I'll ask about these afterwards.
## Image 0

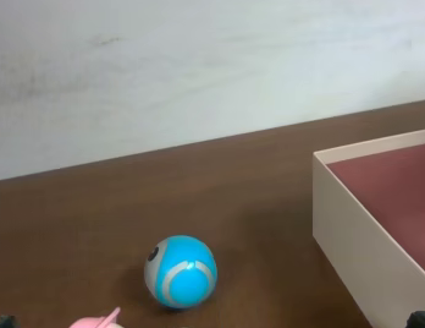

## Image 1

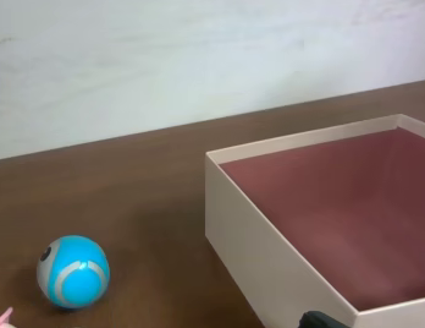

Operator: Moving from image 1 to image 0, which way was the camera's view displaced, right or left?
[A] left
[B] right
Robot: A
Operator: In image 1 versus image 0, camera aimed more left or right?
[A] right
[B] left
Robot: A
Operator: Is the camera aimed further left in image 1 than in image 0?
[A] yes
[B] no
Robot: B
